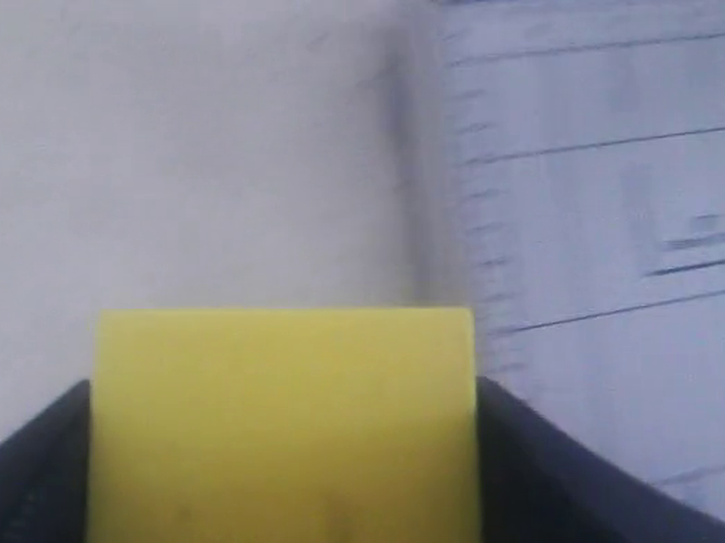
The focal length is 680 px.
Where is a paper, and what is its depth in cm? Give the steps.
Position in the image: (283, 485)
Edge pixels: (90, 485), (476, 485)
Size in the image = 476 − 90 = 386 px
Physical size ≈ 6.3 cm
Depth = focal length × physical size / size in the image = 680 × 6.3 / 386 = 11.1 cm
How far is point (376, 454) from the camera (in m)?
0.113
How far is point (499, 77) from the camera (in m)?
0.212
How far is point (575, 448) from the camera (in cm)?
10.0
